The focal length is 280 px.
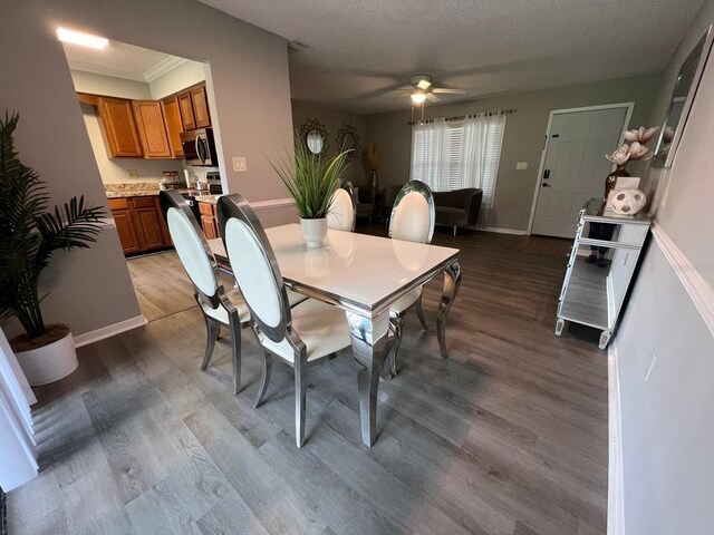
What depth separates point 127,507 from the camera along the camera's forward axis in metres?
1.06

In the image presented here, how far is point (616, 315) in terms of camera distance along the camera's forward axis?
1.86 m

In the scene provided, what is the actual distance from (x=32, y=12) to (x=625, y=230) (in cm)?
371

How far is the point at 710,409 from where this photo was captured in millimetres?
611

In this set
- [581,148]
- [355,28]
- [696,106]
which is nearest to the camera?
[696,106]

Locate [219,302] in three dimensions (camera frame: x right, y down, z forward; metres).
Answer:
(-0.73, 0.18, 1.49)

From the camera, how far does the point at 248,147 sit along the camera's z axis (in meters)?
2.73

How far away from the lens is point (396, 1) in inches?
82.0

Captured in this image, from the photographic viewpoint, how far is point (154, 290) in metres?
2.93

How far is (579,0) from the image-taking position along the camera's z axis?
2.03 m

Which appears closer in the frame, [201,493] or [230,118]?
[201,493]

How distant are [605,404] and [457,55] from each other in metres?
3.39

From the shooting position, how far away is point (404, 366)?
1782 mm

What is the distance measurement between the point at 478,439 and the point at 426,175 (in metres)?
5.48

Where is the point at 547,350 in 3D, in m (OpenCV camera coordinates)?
(1.29, 0.57, 1.92)

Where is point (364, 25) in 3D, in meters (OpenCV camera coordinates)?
(0.06, -2.07, 2.41)

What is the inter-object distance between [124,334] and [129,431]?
3.59ft

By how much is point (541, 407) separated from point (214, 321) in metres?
1.83

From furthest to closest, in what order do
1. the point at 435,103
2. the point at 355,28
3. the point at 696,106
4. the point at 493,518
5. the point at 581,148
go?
the point at 435,103 → the point at 581,148 → the point at 355,28 → the point at 696,106 → the point at 493,518

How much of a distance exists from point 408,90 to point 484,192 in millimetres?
2280

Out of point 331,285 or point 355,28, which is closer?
point 331,285

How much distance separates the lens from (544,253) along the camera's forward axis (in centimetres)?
403

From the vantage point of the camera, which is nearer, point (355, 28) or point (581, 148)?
point (355, 28)
